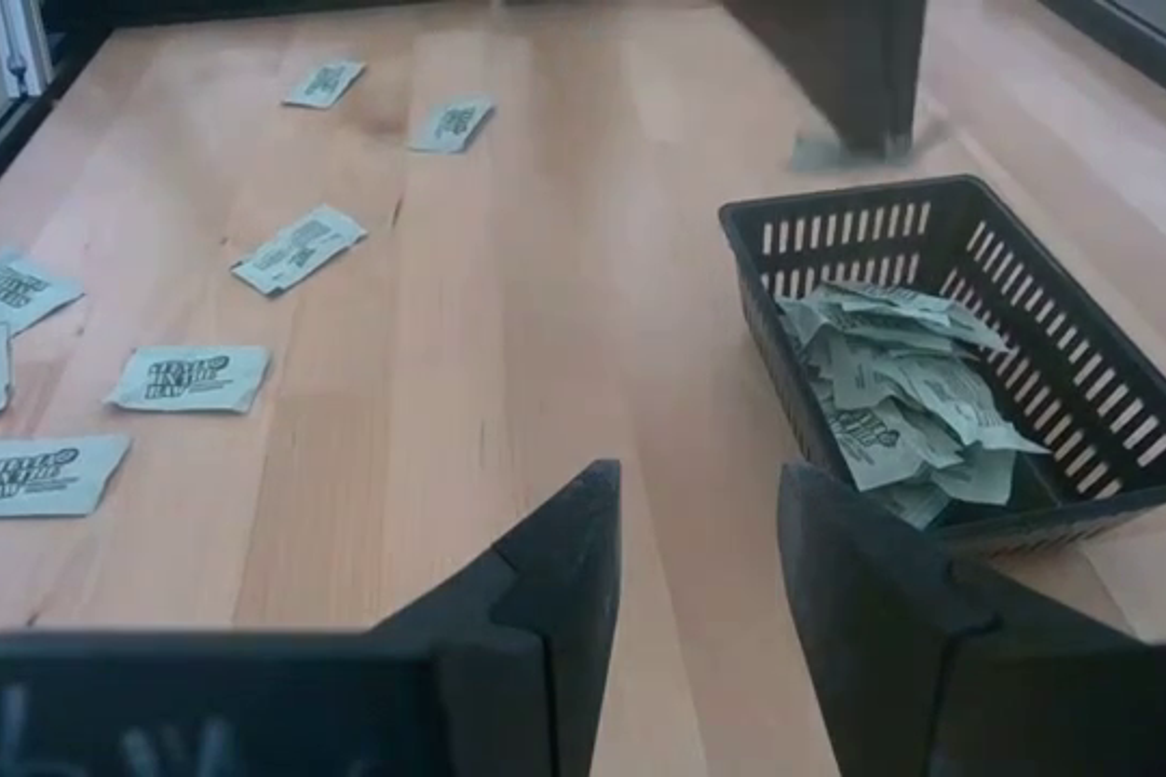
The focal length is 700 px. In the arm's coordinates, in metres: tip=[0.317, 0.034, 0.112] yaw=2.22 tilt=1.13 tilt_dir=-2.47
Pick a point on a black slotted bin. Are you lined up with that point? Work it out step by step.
Black slotted bin: at (927, 236)
Spot straight below the gripper: (693, 755)
Gap right in the picture ≈ 0.109 m
Gap up in the picture ≈ 0.193 m
Picture right, in the arm's axes = (cos(yaw), sin(yaw)) = (cos(2.22), sin(2.22)) = (-0.605, 0.797)
Picture up, in the arm's axes = (-sin(yaw), cos(yaw)) = (-0.797, -0.605)
Move = gap right × picture right + gap up × picture up = 0.109 × (-0.605, 0.797) + 0.193 × (-0.797, -0.605) = (-0.220, -0.030) m
Target = tip + move = (0.317, 0.034) + (-0.220, -0.030) = (0.097, 0.004) m
Length of the move = √((-0.220)² + (-0.030)²) = 0.222 m
Lined up (within 0.02 m)? 0.222 ≥ 0.02, so no
